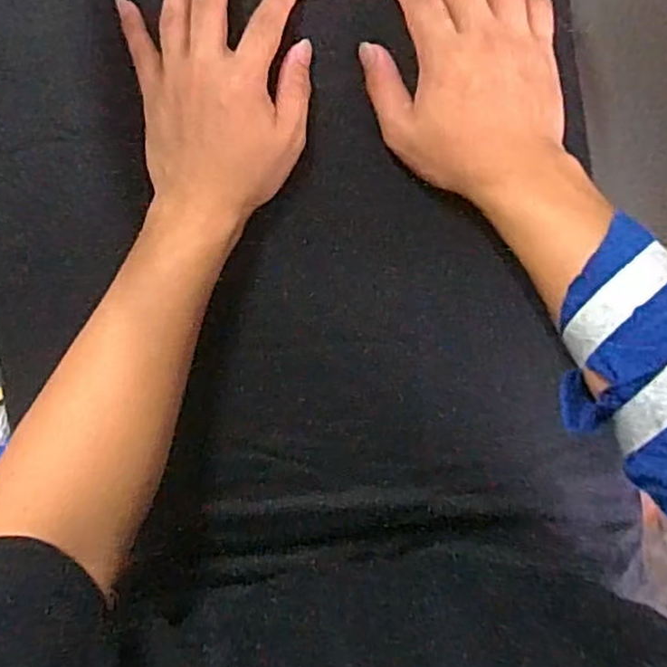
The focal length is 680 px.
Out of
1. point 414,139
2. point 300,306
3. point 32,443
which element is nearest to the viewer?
point 32,443

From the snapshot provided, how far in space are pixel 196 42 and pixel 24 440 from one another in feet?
0.806

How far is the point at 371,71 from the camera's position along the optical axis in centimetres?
40.7

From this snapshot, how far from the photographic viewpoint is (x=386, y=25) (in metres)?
0.414

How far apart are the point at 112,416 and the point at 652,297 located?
0.283 meters

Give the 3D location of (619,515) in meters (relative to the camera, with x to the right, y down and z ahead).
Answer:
(0.185, 0.117, 0.495)

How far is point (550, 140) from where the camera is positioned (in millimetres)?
391

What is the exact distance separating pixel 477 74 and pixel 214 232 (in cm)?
17.1

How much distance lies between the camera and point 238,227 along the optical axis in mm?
402

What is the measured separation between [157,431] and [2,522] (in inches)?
3.56

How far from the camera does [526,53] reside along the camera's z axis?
1.272ft

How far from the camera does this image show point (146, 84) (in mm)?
398

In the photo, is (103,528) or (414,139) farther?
(414,139)

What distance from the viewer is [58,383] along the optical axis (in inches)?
14.41

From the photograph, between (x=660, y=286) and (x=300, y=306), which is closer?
(x=660, y=286)

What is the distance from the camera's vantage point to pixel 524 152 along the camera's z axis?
38.1cm

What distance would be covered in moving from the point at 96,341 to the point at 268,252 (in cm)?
13.2

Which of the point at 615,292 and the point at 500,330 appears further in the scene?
the point at 500,330

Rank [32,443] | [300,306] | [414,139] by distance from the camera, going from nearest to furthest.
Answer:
[32,443]
[414,139]
[300,306]

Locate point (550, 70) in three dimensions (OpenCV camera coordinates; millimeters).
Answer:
(125, -156, 404)

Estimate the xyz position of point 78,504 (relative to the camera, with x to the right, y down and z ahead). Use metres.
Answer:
(-0.133, 0.087, 0.344)

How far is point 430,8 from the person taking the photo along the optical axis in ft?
1.248

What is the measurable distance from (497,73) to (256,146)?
13.9 centimetres
